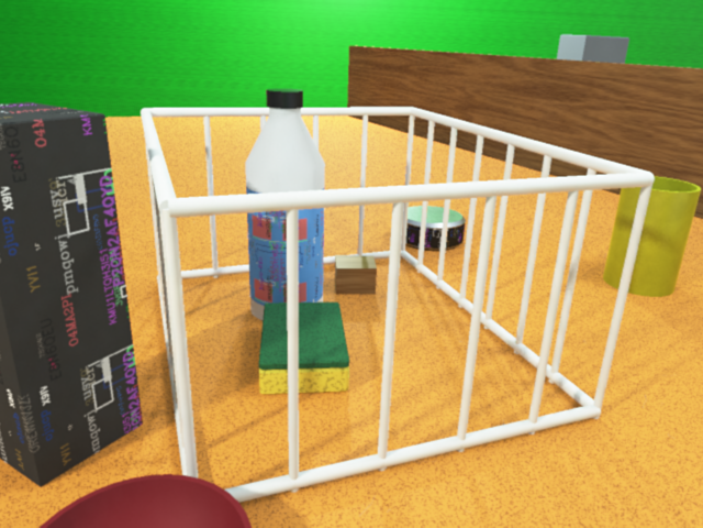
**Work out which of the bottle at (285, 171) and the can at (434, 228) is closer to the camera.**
The bottle.

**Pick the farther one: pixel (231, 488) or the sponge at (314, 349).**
The sponge at (314, 349).

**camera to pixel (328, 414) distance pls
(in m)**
Approx. 0.386 m.

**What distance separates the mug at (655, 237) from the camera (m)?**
Approx. 0.563 m.

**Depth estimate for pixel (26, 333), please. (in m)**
Approx. 0.290 m.

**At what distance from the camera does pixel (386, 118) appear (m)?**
Approx. 1.753 m.

